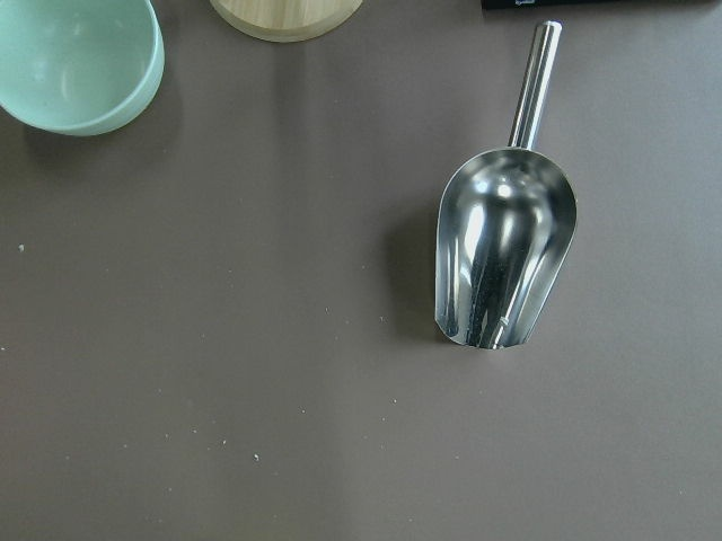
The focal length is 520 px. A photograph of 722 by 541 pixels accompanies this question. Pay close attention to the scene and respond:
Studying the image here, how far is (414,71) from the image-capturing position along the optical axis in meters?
0.43

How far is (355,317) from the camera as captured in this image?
0.40 meters

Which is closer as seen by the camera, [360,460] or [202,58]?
[360,460]

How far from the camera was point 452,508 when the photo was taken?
383 mm

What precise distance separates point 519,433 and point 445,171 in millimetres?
208

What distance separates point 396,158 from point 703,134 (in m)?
0.24

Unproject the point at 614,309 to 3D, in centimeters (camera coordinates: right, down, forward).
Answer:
(19.1, 3.1, 39.5)

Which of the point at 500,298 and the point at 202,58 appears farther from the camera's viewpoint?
the point at 202,58

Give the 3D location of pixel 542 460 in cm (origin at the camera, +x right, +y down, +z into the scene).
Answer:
(13.3, 14.1, 38.4)

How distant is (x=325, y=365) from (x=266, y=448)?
7.6 centimetres

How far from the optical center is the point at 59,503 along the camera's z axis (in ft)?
1.30

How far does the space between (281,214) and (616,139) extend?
0.27 meters

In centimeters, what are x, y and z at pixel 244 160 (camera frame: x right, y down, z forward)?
(-9.6, -8.8, 42.3)

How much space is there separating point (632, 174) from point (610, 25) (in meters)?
0.12

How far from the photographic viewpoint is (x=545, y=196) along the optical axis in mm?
373

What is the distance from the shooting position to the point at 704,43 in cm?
41.7

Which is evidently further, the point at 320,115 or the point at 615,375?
the point at 320,115

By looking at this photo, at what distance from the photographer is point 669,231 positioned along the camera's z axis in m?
0.40

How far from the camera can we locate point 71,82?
425 mm

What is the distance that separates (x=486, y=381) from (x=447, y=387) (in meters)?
0.03

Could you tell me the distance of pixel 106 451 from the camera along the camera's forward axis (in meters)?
0.40
